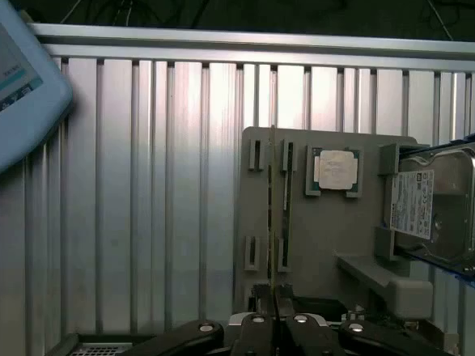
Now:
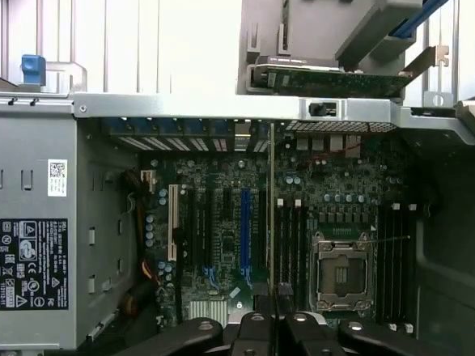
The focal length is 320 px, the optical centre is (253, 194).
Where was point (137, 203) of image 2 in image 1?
out of view
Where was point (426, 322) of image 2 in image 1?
out of view
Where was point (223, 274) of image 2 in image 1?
out of view
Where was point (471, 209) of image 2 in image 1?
out of view
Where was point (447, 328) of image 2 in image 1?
out of view
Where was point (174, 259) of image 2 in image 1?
out of view
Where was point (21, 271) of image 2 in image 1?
out of view
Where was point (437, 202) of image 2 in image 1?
out of view
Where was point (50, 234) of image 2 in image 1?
out of view
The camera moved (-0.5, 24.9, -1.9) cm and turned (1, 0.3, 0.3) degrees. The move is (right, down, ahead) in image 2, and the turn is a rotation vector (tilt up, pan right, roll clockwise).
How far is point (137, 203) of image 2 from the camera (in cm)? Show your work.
In image 1: out of view, so can't triangulate
Depth by eye ≈ 34.4 cm
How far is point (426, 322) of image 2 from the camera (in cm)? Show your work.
In image 1: out of view, so can't triangulate
Depth by eye ≈ 36.2 cm
